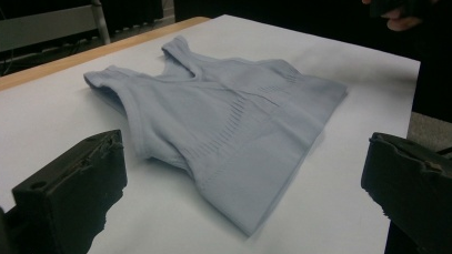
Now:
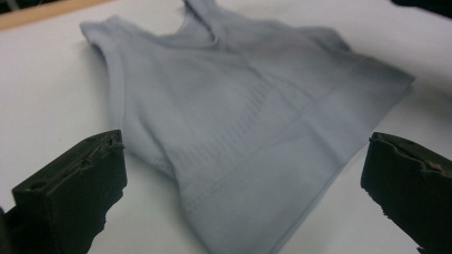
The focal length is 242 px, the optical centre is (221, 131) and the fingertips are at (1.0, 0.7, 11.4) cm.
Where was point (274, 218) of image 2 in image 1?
[265, 186]
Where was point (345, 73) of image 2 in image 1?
[298, 87]
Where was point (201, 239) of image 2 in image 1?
[215, 207]
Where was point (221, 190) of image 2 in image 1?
[224, 173]
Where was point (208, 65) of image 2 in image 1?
[195, 91]
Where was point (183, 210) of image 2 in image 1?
[199, 189]
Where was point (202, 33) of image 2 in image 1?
[183, 72]
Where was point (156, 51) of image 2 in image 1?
[155, 85]
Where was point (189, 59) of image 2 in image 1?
[180, 88]
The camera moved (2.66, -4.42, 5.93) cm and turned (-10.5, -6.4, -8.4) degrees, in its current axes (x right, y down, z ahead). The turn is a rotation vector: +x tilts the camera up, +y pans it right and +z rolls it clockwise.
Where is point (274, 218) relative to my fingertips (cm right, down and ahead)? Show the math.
Match in image 1: (265, 186)
Lens distortion: small
Corrected for the turn = (265, 186) rotated by (10.5, 6.4, 8.4) degrees = (287, 149)
Parallax in y = 149 - 218 = -69 px
Pixels from centre = 149 - 131 = 18 px
Depth = (focal length * move down - pixels from centre * move ahead) / parallax = (242 * (-4.42) - 18 * 5.93) / (-69) = (-1069.64 - 106.74) / (-69) = -1176.38 / (-69) = 17.0 cm
Right of the camera = (x - centre x) * depth / focal length = (274 - 221) * 17.0 / 242 = 3.7 cm
Down from the camera = (y - centre y) * depth / focal length = (218 - 131) * 17.0 / 242 = 6.1 cm
From the fingertips = (right, down, depth) - fingertips = (3.7, 6.1, 17.0) - (1.0, 0.7, 11.4) = (2.7, 5.4, 5.6) cm
If I closed now, would that point be between the fingertips? no
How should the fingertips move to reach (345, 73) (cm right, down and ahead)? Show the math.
Match in image 1: (298, 87)
Lens distortion: small
Corrected for the turn = (298, 87) rotated by (10.5, 6.4, 8.4) degrees = (343, 51)
Parallax in y = 51 - 73 = -22 px
Pixels from centre = 51 - 131 = -80 px
Depth = (focal length * move down - pixels from centre * move ahead) / parallax = (242 * (-4.42) - (-80) * 5.93) / (-22) = (-1069.64 - (-474.4)) / (-22) = -595.24 / (-22) = 27.1 cm
Right of the camera ≈ 14.1 cm
Down from the camera ≈ -6.5 cm
From the fingertips = (right, down, depth) - fingertips = (14.1, -6.5, 27.1) - (1.0, 0.7, 11.4) = (13.1, -7.2, 15.7) cm
If I closed now, would that point be between the fingertips? no
